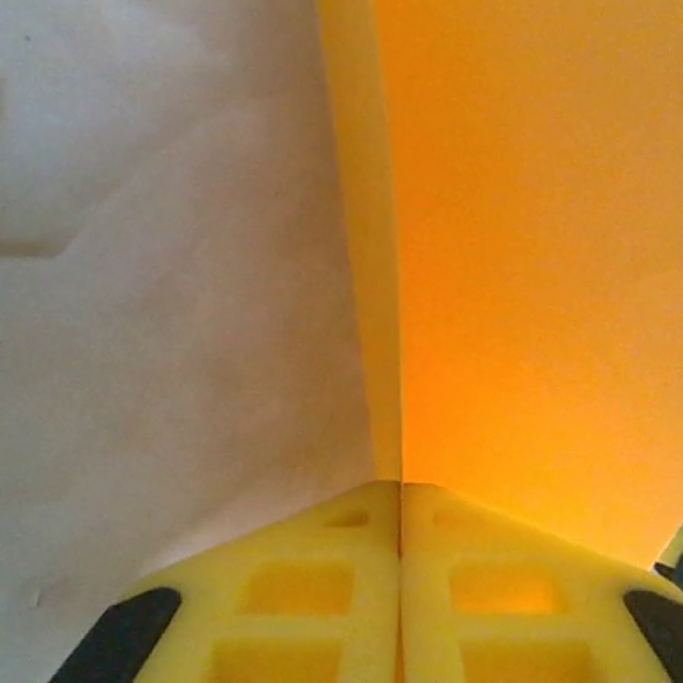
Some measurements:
Input: If I'm looking through this camera, how far away is the paper at (620, 223)? (in m) A rough figure will do.
Output: roughly 0.10 m
Input: how far up or down should you move the gripper, in its own frame, to line up on the paper at (620, 223)? (in m) A rough figure will do.
Output: up by 0.03 m
Input: Say whether the arm needs to shift left or right to align with the paper at (620, 223).
Output: right
